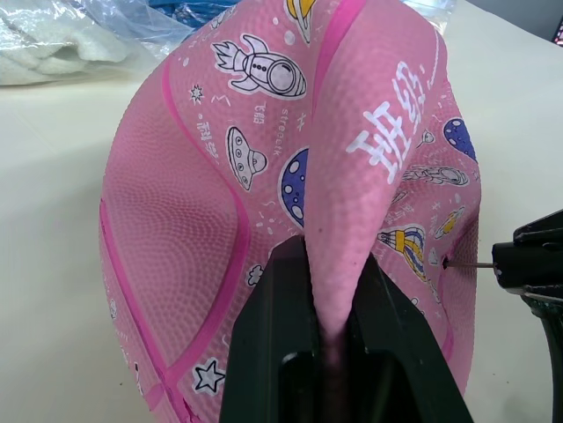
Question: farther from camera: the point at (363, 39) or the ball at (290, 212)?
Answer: The ball at (290, 212)

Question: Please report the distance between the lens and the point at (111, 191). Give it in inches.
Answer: 5.4 inches

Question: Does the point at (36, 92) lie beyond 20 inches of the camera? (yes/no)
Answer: No

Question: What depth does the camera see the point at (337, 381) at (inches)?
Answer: 2.5 inches

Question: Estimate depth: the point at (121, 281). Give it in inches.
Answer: 4.5 inches

